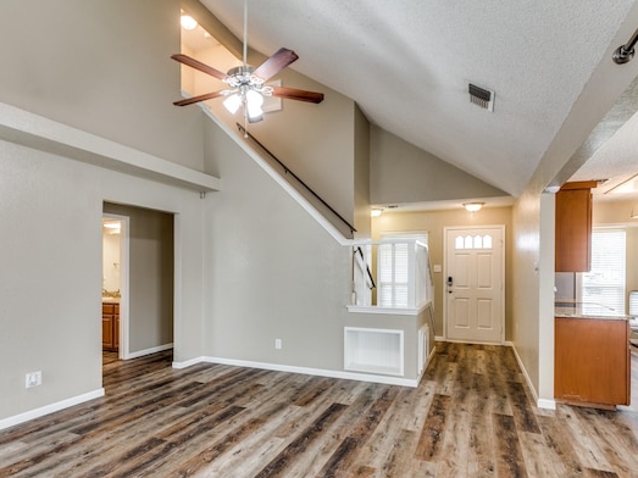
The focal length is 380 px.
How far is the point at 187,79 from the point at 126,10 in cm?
255

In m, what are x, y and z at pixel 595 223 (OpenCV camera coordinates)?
(4.52, -0.24, 6.28)

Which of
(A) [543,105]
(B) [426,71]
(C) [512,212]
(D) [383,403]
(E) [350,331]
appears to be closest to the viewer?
(A) [543,105]

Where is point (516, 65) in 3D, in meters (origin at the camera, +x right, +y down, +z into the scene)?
(1.14, -1.00, 2.22)

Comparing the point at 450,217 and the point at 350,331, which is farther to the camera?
the point at 450,217

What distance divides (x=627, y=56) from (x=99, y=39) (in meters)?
4.49

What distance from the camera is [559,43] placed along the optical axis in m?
1.87

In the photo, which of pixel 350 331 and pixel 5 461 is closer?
pixel 5 461

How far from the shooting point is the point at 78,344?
12.2 ft

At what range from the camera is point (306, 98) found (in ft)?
11.3

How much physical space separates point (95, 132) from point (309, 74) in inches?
124

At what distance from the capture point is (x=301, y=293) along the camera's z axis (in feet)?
16.0

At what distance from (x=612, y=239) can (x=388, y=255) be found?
13.3 ft

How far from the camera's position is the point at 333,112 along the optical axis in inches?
230

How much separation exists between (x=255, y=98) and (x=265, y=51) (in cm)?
322

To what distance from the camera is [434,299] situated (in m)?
7.06

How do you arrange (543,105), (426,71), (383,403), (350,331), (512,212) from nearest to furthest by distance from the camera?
(543,105) → (426,71) → (383,403) → (350,331) → (512,212)

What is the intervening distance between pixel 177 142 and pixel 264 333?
2.79 meters

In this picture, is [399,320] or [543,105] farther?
[399,320]

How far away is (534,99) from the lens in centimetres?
250

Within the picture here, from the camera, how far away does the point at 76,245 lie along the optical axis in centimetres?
371

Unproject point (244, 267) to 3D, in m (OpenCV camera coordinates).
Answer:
(-1.03, 0.40, 5.17)

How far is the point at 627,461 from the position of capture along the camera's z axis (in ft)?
9.03
